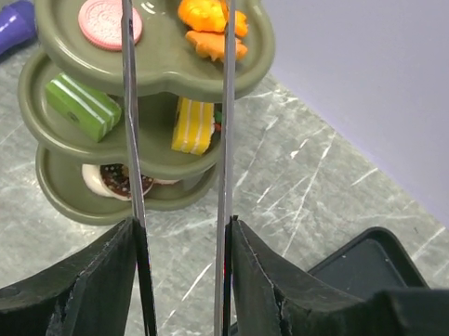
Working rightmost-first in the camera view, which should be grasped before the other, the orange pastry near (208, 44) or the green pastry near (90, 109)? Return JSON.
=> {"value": "the orange pastry"}
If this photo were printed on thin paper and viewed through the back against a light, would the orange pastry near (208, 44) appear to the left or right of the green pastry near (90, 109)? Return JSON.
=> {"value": "left"}
